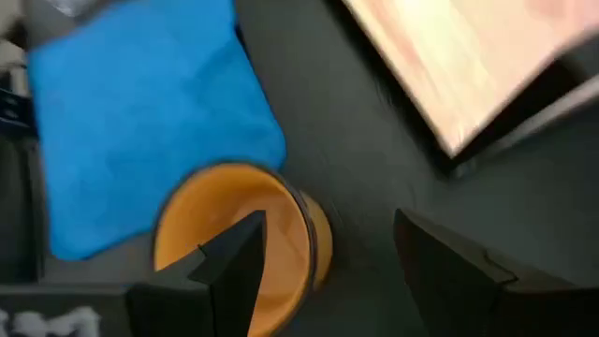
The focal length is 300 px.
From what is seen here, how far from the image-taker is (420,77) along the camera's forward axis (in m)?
0.257

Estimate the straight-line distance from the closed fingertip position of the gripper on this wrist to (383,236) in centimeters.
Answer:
15.5

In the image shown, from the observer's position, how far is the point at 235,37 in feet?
1.050

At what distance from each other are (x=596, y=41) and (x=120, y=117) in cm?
44.8

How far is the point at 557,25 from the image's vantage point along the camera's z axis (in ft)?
0.774

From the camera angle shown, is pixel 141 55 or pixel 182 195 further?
pixel 141 55

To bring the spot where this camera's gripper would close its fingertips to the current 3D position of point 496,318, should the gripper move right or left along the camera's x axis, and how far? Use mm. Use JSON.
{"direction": "right", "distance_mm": 27}

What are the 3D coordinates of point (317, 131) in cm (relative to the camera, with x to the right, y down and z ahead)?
(1.6, -3.5, 28.1)

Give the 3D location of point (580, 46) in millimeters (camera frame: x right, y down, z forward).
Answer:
(212, -92, 225)

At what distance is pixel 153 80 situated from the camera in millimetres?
341

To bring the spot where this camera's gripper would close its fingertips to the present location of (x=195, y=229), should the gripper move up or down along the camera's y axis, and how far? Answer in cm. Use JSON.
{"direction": "down", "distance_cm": 2.6}

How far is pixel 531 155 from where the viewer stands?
0.229 meters

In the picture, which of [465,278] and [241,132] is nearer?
[465,278]

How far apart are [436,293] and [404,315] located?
0.181m

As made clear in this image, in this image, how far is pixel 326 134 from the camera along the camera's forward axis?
0.913 feet

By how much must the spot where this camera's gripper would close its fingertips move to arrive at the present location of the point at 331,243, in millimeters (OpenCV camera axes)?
(16, 45, 146)

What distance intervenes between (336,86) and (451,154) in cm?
11.8

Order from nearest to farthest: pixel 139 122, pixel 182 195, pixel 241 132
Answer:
pixel 182 195, pixel 241 132, pixel 139 122

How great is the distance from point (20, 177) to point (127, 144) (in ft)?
0.544

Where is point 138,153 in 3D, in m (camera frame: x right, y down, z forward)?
(-0.178, -0.016, 0.327)

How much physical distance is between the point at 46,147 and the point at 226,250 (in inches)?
16.33

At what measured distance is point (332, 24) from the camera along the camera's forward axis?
296 mm

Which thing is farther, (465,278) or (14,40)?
(14,40)

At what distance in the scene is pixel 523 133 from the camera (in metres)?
0.225

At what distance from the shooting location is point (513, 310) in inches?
2.09

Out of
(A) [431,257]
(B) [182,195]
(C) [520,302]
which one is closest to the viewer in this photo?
(C) [520,302]
